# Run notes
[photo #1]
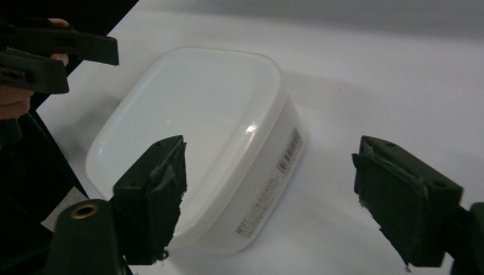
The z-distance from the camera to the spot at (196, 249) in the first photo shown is 18.7 cm.
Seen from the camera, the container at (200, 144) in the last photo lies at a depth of 14.1 cm.
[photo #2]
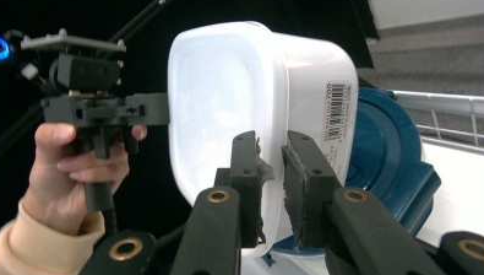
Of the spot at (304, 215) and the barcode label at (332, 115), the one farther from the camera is the barcode label at (332, 115).
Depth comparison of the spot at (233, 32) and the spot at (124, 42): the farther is the spot at (124, 42).
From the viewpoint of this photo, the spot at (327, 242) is 7.4 cm away.
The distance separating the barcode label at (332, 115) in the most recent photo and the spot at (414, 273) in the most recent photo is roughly 10.9 cm.
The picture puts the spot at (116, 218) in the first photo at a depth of 6.8 cm.
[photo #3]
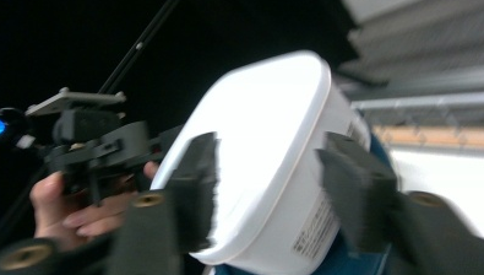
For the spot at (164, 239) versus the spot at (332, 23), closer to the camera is the spot at (164, 239).
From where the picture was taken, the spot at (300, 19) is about 128.7 cm away.
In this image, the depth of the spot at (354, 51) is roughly 132.5 cm.
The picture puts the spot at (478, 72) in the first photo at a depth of 15.5 cm.
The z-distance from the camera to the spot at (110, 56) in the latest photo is 103.6 cm.
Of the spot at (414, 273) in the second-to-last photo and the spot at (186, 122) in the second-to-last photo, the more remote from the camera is the spot at (186, 122) in the second-to-last photo.
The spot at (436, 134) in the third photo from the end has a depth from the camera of 15.0 cm.
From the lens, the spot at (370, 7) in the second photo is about 162.4 cm away.
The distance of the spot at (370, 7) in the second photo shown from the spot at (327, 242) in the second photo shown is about 192.5 cm.
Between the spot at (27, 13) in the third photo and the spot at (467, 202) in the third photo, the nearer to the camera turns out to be the spot at (467, 202) in the third photo.
